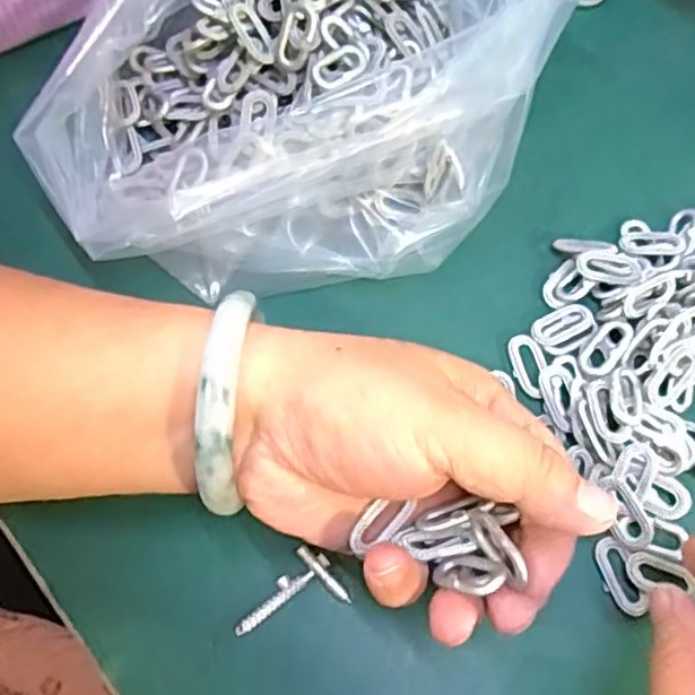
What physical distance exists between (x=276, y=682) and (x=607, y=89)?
0.297m

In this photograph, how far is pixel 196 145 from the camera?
0.309 metres

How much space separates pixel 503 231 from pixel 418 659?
17.3 cm

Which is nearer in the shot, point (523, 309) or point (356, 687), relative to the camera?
point (356, 687)

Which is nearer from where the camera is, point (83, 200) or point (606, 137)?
point (83, 200)

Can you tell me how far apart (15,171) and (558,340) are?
9.61 inches

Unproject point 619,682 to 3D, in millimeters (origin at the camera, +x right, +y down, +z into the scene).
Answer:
(92, 112, 246)

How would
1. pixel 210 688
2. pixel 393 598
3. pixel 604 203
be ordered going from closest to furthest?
pixel 393 598
pixel 210 688
pixel 604 203

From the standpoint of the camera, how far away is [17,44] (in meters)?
0.338

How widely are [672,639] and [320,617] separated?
0.370 feet

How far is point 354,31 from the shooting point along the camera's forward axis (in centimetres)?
30.8

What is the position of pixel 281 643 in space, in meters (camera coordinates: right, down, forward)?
(-0.022, 0.099, 0.252)

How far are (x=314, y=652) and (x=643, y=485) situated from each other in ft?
0.434

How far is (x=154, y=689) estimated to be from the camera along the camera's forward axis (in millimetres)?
247

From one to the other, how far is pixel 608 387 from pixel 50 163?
0.230 meters

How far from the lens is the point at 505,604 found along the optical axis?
8.45 inches

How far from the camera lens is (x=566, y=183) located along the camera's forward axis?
324 millimetres

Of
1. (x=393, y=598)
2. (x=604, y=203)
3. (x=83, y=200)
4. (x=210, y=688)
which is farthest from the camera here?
(x=604, y=203)

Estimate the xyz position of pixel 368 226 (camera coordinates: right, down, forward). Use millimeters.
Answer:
(9, -53, 316)

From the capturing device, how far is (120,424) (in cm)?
21.7

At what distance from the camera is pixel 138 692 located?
0.812 ft

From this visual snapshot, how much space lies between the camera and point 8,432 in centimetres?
21.9

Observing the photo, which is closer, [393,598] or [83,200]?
[393,598]
